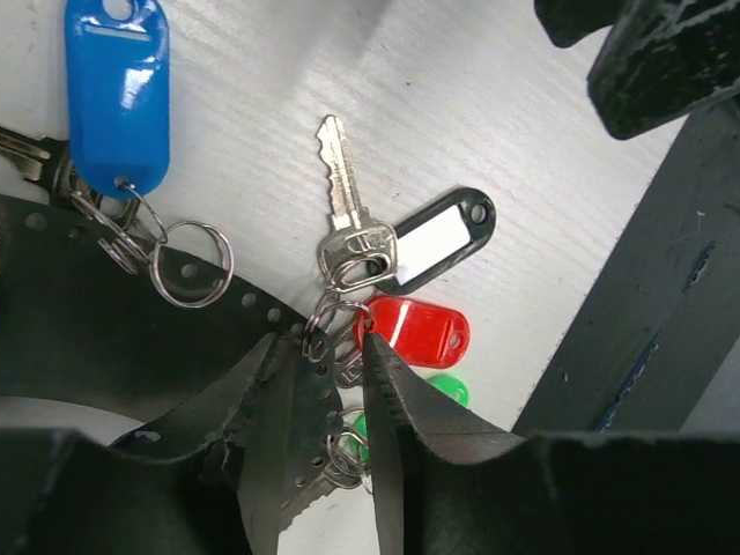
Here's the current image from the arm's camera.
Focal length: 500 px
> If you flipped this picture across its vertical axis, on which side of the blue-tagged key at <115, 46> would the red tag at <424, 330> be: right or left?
left
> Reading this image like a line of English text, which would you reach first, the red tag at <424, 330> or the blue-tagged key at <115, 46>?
the blue-tagged key
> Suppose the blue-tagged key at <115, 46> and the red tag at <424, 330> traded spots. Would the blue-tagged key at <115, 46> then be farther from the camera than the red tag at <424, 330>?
yes
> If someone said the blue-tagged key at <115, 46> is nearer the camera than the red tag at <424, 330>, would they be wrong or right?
right
